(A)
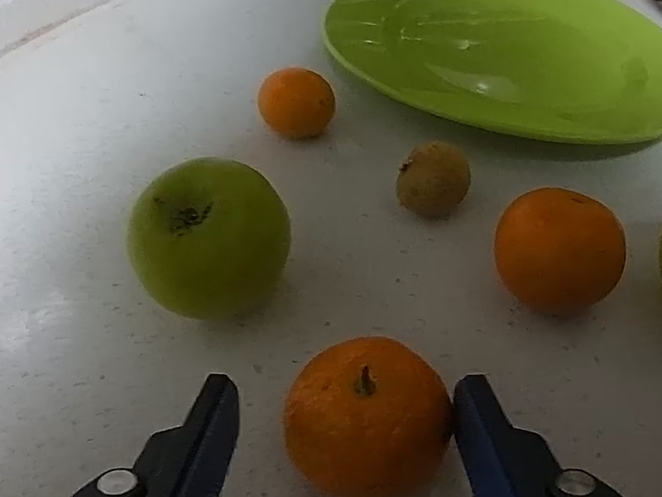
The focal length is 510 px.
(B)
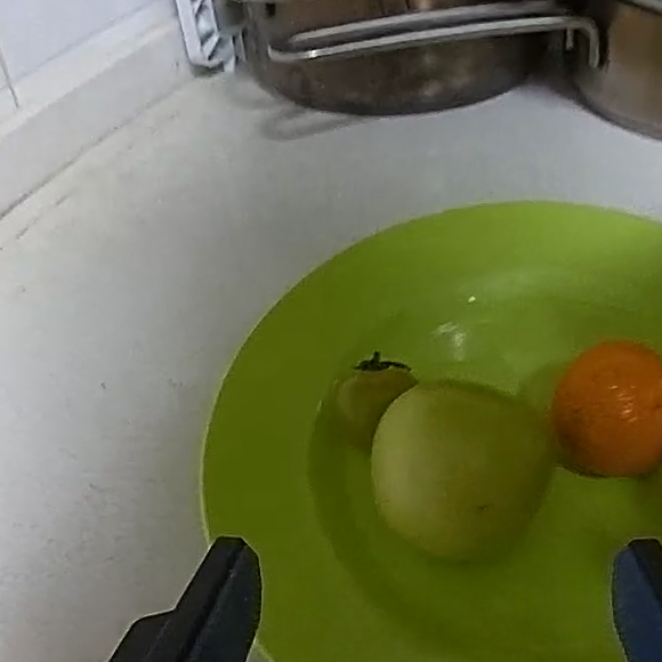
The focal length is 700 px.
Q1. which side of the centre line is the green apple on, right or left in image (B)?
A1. right

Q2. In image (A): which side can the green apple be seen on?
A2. left

